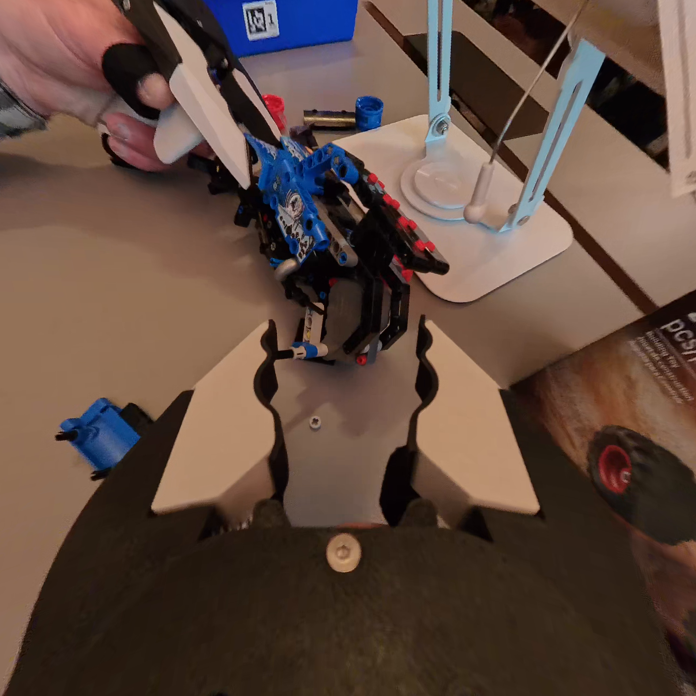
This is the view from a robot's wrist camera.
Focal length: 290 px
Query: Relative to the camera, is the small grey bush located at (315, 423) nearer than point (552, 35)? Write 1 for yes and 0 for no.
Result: 1
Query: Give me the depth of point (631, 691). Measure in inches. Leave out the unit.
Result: 1.4
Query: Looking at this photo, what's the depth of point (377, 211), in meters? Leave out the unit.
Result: 0.136
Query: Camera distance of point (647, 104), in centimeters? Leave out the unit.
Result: 137.2
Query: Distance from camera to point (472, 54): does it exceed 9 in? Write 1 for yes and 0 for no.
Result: 1
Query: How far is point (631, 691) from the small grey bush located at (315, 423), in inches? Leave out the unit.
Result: 6.6
